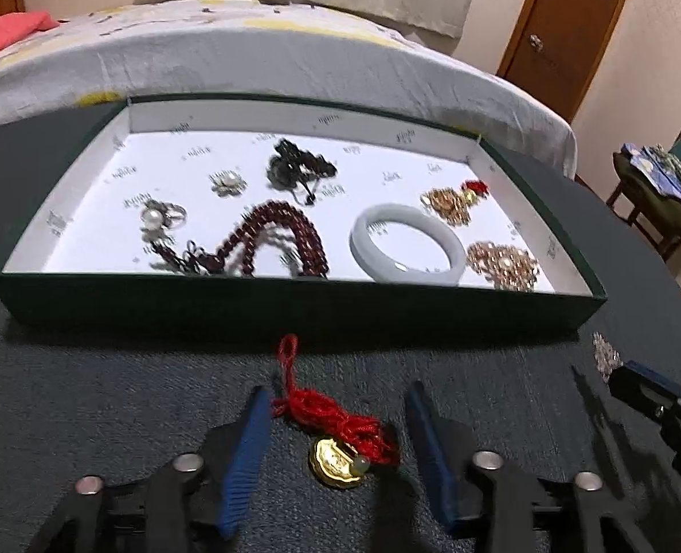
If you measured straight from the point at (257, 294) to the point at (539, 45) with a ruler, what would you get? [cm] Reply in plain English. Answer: The point at (257, 294) and the point at (539, 45) are 241.6 centimeters apart.
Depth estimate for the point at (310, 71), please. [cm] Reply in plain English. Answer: From where the picture was taken, the point at (310, 71) is about 42.8 centimeters away.
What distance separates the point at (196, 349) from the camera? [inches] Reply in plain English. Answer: From the viewpoint of this photo, the point at (196, 349) is 5.3 inches away.
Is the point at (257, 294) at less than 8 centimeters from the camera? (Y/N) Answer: N.
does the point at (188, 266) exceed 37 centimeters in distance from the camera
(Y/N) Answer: N.
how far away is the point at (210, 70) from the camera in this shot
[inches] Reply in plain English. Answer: In camera coordinates, the point at (210, 70) has a depth of 15.7 inches.
